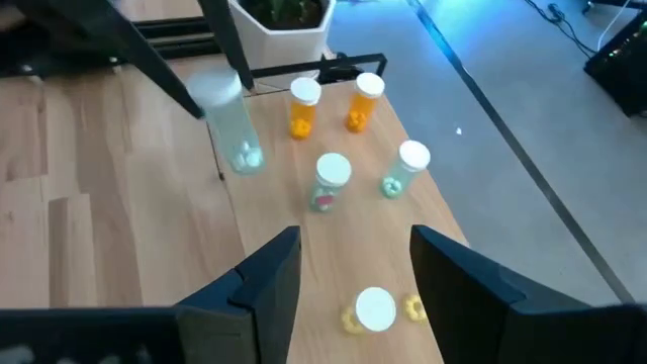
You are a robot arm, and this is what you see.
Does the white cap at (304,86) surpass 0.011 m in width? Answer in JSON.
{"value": true}
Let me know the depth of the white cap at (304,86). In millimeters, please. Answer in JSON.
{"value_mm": 284}
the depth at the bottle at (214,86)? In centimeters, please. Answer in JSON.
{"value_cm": 16.5}
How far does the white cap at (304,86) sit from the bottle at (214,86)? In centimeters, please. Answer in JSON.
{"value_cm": 12.9}
